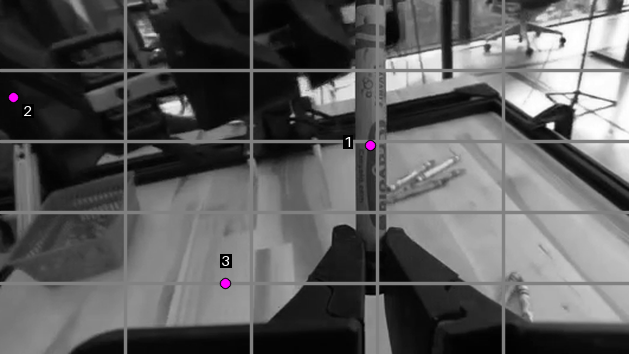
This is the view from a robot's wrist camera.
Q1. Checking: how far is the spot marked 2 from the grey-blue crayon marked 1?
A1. 0.639 metres

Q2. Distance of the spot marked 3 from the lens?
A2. 0.422 metres

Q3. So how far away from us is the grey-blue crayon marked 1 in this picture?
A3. 0.099 metres

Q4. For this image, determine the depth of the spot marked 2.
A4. 0.561 metres

